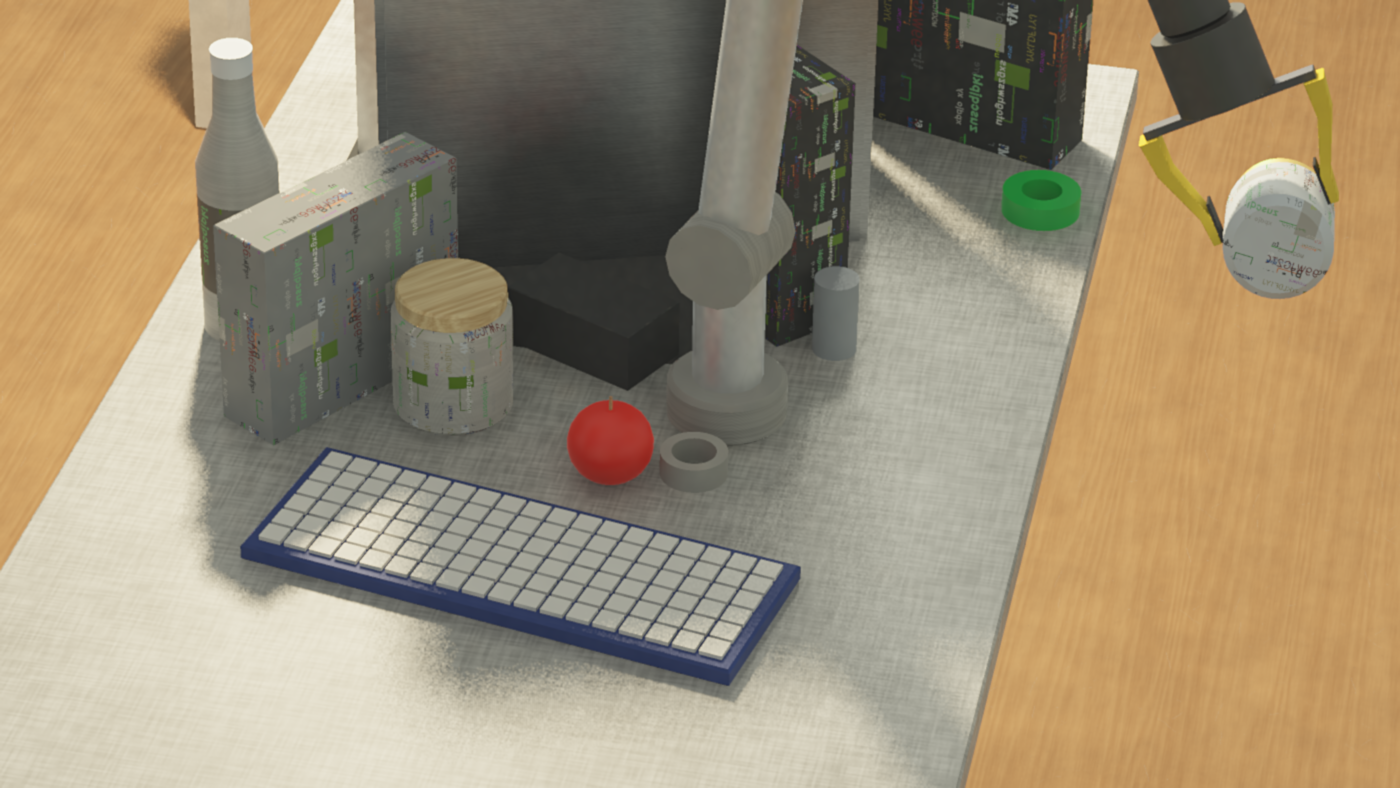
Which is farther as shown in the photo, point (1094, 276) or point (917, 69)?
point (1094, 276)

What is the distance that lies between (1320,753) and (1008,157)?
0.769 m

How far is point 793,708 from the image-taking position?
2717 millimetres

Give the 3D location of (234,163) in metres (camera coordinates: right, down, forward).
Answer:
(-0.333, -0.165, 2.987)

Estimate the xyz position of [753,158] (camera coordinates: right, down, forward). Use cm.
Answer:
(3.6, -16.1, 285.0)

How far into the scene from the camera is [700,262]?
2.896 meters

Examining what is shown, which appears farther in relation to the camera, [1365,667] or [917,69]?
[1365,667]

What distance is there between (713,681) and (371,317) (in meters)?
0.423

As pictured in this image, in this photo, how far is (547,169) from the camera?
3.123 meters

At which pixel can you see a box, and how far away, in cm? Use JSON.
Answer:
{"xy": [326, 283], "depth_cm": 293.0}

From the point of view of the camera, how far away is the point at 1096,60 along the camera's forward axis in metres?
4.864

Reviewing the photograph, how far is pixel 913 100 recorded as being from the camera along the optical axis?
10.939 feet

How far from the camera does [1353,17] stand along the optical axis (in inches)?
195.37

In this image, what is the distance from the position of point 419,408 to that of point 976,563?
41.5cm

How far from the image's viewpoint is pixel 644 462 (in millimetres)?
2908

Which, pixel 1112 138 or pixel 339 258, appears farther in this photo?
pixel 1112 138

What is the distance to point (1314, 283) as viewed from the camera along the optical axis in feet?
8.778

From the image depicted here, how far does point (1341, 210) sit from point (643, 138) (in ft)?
5.405
